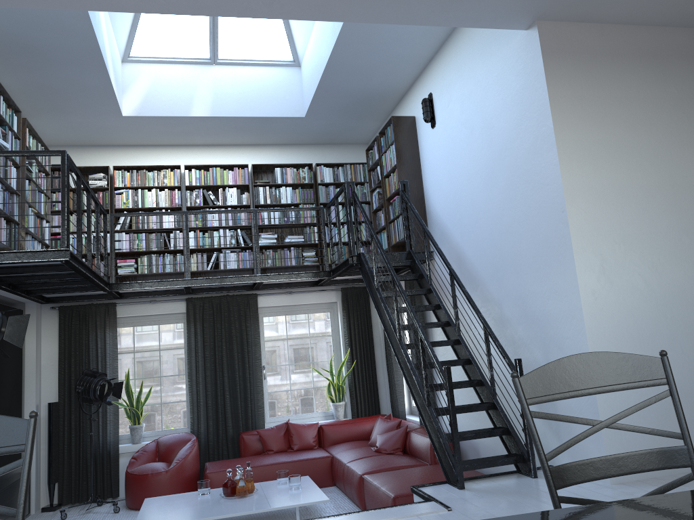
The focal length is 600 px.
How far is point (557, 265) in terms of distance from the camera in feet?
14.4

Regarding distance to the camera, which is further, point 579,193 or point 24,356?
point 24,356

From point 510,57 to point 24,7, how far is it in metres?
3.54

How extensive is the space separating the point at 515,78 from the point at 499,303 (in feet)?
6.26

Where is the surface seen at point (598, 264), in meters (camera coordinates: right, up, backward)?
(1.76, -0.20, -4.21)

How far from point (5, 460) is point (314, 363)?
3786mm

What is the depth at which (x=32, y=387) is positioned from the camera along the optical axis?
281 inches

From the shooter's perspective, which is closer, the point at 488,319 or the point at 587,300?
the point at 587,300

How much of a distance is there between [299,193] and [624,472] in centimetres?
716

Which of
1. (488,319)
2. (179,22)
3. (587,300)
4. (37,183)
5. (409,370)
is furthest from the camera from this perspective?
(179,22)

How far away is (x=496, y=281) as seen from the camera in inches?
208

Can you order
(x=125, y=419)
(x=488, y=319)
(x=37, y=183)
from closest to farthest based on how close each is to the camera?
1. (x=488, y=319)
2. (x=37, y=183)
3. (x=125, y=419)

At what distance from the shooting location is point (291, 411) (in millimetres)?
8148

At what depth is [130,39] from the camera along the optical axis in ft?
23.4

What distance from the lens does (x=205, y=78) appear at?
7.57 metres

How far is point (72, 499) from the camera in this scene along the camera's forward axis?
7.11m

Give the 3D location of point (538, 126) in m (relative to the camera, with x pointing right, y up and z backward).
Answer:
(1.45, 0.82, -4.54)

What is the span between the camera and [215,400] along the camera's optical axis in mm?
7739

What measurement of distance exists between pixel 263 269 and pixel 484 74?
4131 millimetres

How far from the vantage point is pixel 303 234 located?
8307mm

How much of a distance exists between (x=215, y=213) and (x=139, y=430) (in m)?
2.88

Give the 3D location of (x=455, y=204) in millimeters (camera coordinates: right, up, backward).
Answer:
(1096, 321, -6053)

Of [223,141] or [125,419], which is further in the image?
[223,141]
